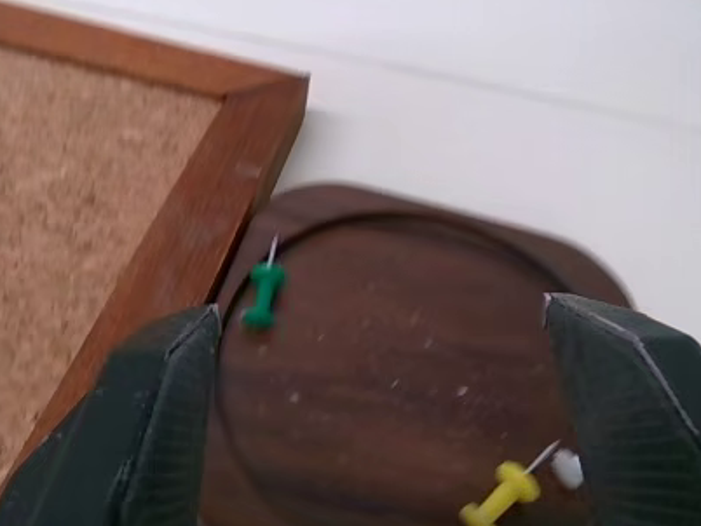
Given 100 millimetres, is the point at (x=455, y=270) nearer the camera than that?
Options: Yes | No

No

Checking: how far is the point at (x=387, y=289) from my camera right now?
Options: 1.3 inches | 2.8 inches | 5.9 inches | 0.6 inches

5.9 inches

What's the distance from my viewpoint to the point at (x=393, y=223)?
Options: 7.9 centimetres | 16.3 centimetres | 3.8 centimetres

16.3 centimetres

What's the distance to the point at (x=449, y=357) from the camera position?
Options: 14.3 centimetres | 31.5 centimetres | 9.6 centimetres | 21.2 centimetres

14.3 centimetres

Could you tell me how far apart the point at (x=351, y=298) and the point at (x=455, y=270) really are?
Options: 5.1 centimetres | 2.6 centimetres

2.6 centimetres

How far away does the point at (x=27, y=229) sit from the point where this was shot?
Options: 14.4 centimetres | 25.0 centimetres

14.4 centimetres

